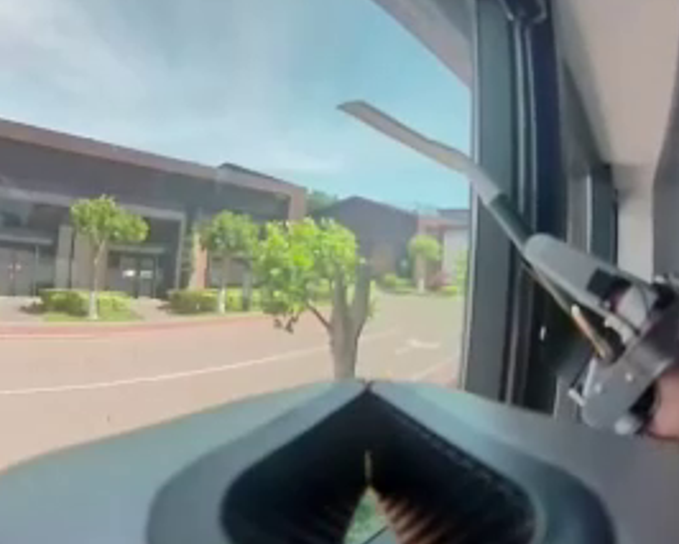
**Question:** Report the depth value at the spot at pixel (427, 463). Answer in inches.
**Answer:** About 3.5 inches.

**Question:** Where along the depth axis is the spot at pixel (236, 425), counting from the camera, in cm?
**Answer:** That's 8.7 centimeters.

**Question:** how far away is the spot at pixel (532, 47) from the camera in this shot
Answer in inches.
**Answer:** The depth is 18.9 inches.

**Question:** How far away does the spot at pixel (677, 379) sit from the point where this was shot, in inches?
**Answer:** The camera is 8.4 inches from the spot at pixel (677, 379).

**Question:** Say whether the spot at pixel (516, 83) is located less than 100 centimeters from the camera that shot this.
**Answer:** Yes

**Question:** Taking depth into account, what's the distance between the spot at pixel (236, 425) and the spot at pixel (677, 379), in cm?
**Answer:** Approximately 28.3 centimeters.

